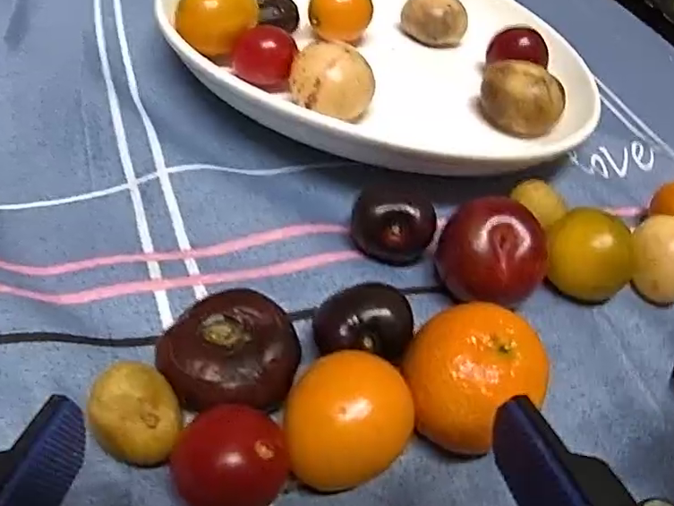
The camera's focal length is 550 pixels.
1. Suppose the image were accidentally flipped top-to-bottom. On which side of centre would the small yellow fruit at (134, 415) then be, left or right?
left
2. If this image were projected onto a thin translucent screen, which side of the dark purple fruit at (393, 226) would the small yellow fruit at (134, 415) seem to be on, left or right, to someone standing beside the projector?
left
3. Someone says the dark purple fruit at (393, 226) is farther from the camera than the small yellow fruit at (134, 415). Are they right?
yes
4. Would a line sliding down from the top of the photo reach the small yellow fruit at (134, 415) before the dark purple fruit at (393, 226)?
no
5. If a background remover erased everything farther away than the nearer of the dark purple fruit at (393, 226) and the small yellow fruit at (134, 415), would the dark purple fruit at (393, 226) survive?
no
